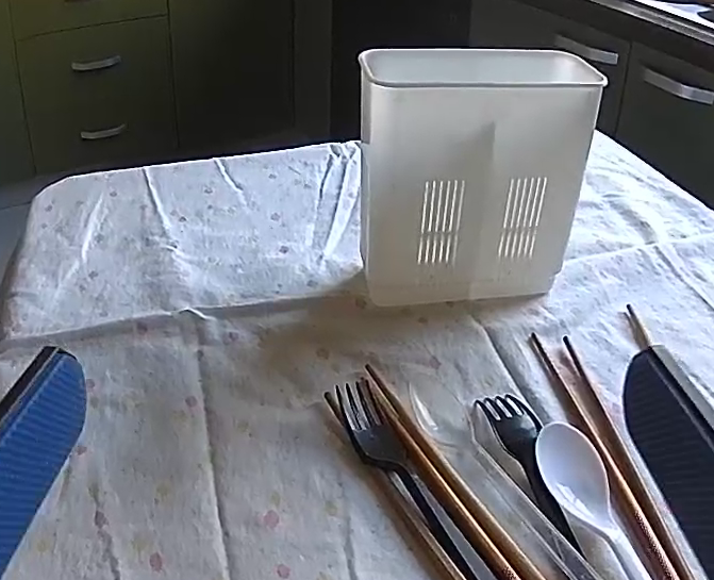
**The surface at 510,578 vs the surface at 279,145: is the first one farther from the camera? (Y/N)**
N

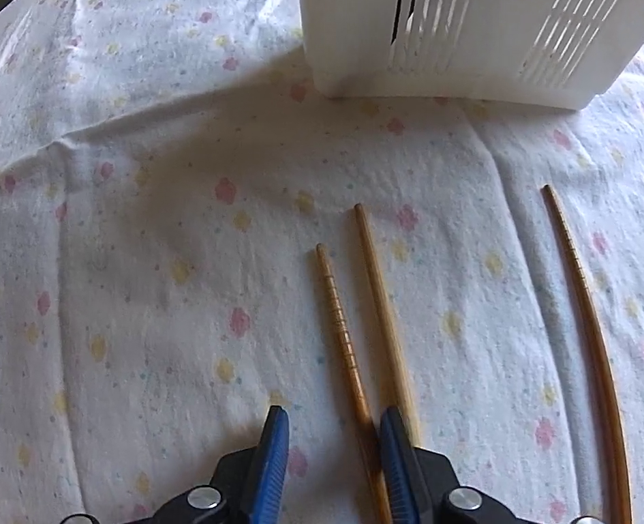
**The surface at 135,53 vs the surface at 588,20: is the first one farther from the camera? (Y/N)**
Y

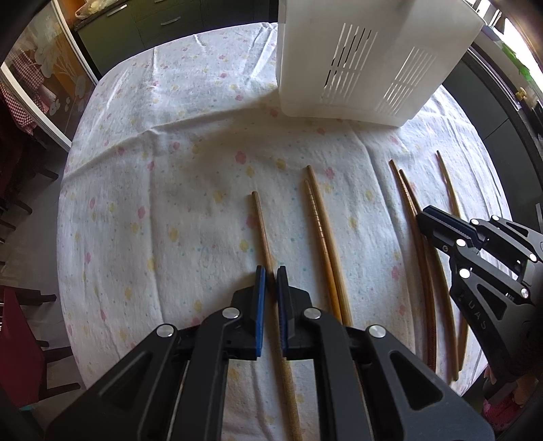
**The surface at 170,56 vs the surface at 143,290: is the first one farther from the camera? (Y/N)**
Y

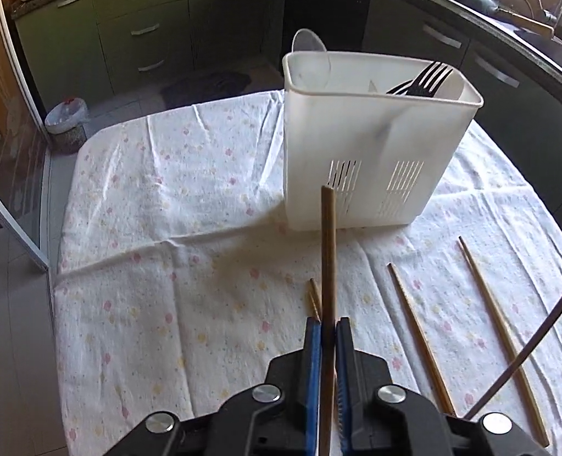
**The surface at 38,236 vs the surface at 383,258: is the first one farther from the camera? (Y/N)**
Y

